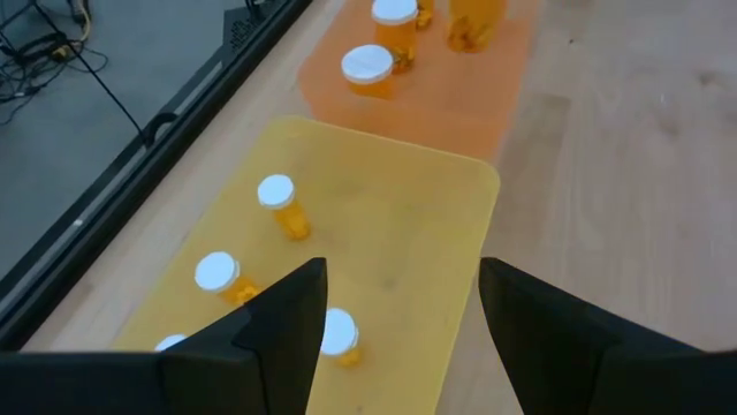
Does the round white cap located at (366, 63) surpass 8 centimetres in width? Yes or no? No
Looking at this photo, is the round white cap located at (366, 63) or the small amber medicine bottle located at (219, 278) farther from where the picture was taken? The round white cap
